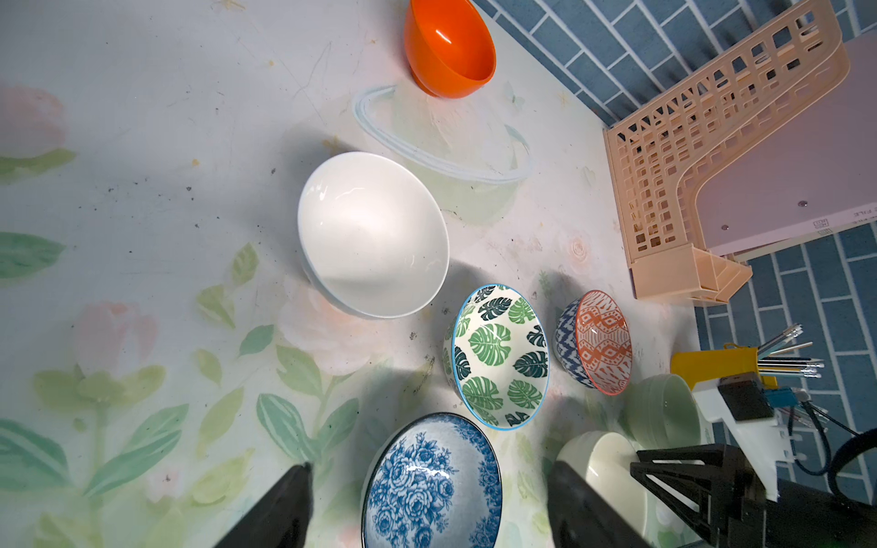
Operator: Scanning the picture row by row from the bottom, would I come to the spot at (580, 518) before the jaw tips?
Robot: yes
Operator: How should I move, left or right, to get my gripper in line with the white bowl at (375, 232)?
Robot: left
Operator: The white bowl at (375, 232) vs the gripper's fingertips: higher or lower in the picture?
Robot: higher
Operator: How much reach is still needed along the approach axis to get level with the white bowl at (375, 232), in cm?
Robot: approx. 20.3 cm
